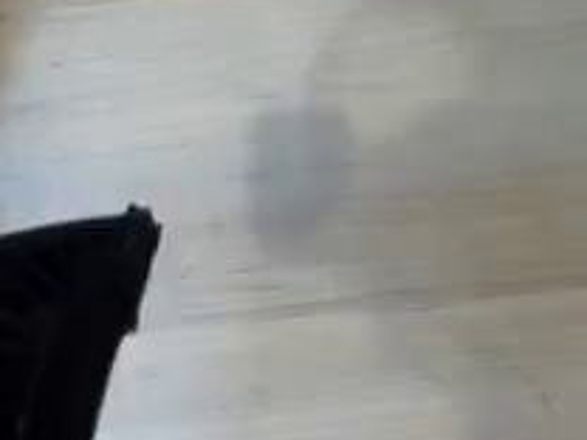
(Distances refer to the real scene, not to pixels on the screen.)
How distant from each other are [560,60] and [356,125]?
8.7 cm

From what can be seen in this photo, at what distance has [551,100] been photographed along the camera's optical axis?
1.355ft

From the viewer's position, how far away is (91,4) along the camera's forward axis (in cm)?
42.4

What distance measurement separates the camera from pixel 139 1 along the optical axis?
1.386 ft

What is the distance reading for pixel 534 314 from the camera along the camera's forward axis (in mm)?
424

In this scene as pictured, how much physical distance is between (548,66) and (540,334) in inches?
4.35

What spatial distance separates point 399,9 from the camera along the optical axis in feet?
1.358

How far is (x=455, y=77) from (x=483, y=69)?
12 millimetres

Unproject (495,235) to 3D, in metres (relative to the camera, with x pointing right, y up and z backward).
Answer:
(0.083, -0.006, -0.421)

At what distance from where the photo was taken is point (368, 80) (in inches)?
16.47

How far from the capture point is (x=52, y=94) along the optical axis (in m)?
0.430

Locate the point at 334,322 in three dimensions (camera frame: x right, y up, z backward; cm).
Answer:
(1.7, -4.2, -43.1)

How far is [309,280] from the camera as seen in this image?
430mm

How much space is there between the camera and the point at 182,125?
0.427 meters

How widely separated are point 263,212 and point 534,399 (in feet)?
0.446

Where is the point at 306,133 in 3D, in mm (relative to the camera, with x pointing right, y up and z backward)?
(6, 36, -423)

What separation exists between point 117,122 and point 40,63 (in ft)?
0.129
